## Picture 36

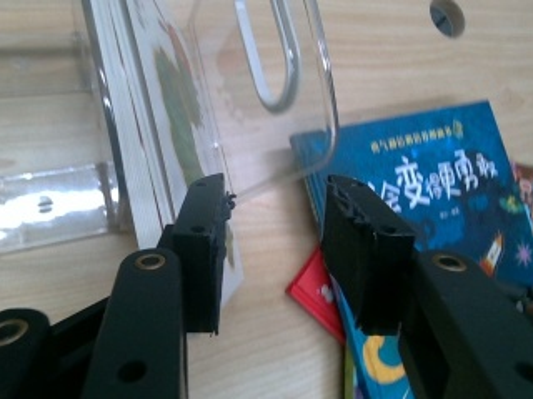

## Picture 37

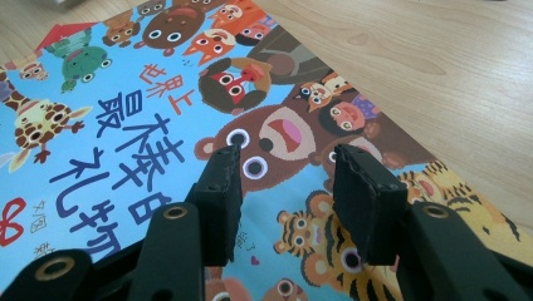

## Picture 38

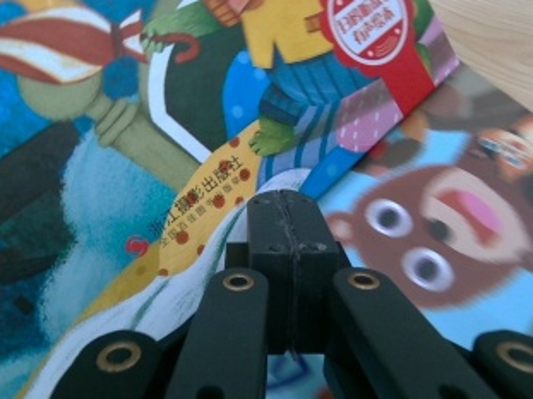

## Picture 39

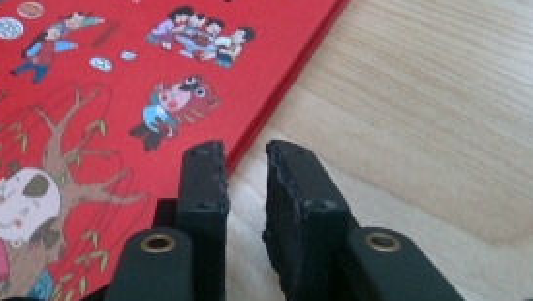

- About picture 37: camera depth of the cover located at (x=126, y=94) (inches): 6.3
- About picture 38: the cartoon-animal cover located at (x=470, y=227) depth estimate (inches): 4.3
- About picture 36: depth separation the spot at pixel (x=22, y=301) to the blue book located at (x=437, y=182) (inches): 4.3
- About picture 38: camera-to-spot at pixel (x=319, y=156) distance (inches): 4.9
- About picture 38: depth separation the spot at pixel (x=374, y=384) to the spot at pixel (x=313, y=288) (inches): 0.8
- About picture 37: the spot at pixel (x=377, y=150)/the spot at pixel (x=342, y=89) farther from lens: spot at pixel (x=342, y=89)
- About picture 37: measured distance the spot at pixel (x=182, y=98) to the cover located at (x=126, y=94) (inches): 1.5
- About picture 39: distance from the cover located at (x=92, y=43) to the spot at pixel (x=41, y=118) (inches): 1.5
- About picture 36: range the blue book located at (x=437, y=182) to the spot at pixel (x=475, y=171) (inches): 1.9
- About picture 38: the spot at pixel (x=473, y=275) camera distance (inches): 4.1
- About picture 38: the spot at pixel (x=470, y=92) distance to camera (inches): 5.4
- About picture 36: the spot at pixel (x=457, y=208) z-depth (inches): 12.6
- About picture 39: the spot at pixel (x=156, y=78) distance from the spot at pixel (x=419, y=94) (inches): 3.3
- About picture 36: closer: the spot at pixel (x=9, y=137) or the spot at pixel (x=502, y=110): spot at pixel (x=9, y=137)
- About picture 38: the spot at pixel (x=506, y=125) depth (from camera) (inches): 5.0
